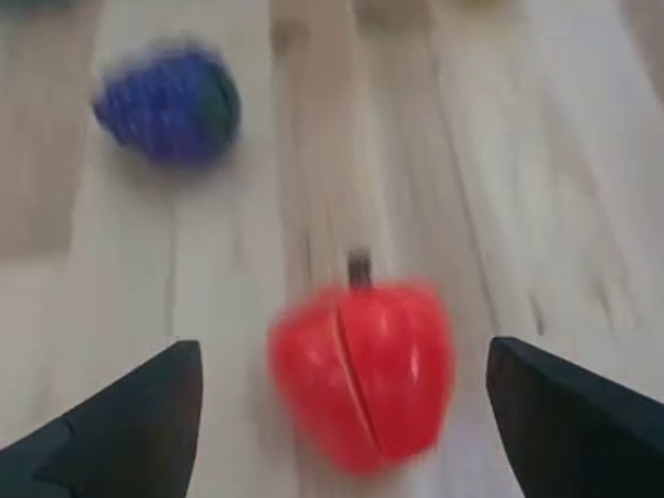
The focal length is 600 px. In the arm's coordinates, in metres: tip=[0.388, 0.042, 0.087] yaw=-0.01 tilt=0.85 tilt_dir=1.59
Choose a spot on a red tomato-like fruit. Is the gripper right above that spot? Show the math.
Red tomato-like fruit: at (362, 371)
Where the gripper would land: (332, 437)
Offset right in the picture ~ 0.008 m
Offset up in the picture ~ 0.015 m
Picture right, in the arm's axes = (cos(yaw), sin(yaw)) = (cos(-0.01), sin(-0.01)) = (1.000, -0.010)
Picture up, in the arm's axes = (-sin(yaw), cos(yaw)) = (0.010, 1.000)
Move = offset right * picture right + offset up * picture up = 0.008 * (1.000, -0.010) + 0.015 * (0.010, 1.000) = (0.008, 0.015) m
Goal = tip + move = (0.388, 0.042) + (0.008, 0.015) = (0.396, 0.057) m
Length of the move = sqrt(0.008**2 + 0.015**2) = 0.017 m
Lined up (within 0.02 m)? 0.017 < 0.02, so yes
